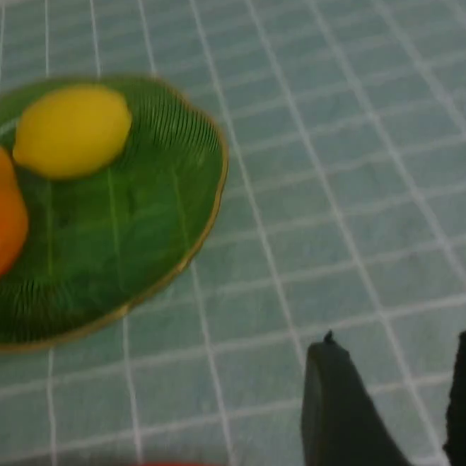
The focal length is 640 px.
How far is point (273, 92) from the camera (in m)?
0.484
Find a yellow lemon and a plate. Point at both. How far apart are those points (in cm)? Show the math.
Yellow lemon: at (74, 123), depth ≈ 43.6 cm
Plate: at (121, 220), depth ≈ 44.1 cm
Difference in the image plane ≈ 7.4 cm
Depth difference = 44.1 - 43.6 = 0.5 cm
Straight-line distance = √(difference in the image plane² + depth difference²) = √(7.4² + 0.5²) = 7.4 cm
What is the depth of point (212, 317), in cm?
37.7
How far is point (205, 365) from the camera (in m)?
0.360
